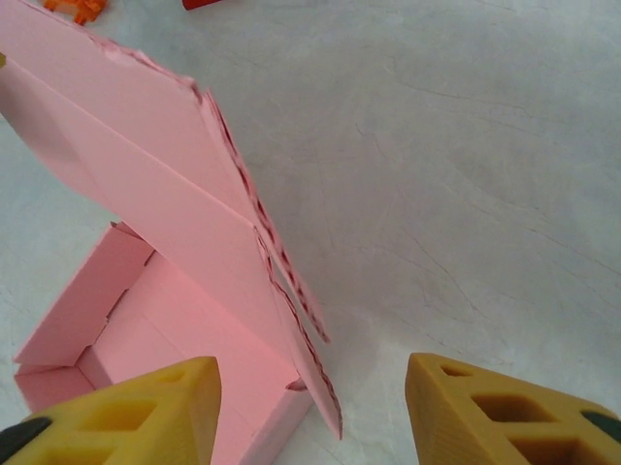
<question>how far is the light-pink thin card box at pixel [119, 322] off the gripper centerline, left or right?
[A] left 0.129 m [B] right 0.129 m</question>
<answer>[A]</answer>
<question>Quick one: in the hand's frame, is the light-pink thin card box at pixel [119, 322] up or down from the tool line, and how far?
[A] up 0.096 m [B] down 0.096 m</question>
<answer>[B]</answer>
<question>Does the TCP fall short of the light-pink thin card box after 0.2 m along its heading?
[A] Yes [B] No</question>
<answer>[B]</answer>
